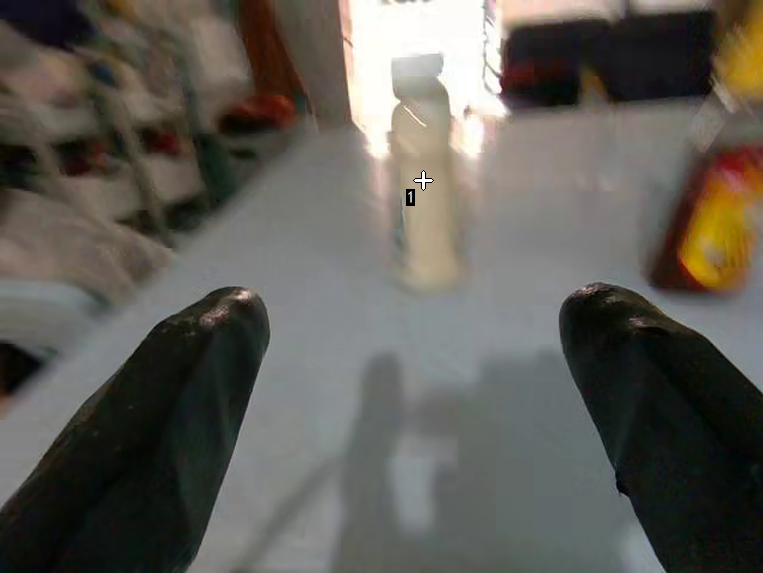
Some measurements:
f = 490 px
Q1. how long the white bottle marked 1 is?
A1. 134 millimeters

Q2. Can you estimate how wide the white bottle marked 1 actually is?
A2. 33 millimeters

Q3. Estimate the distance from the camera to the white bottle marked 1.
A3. 283 millimeters

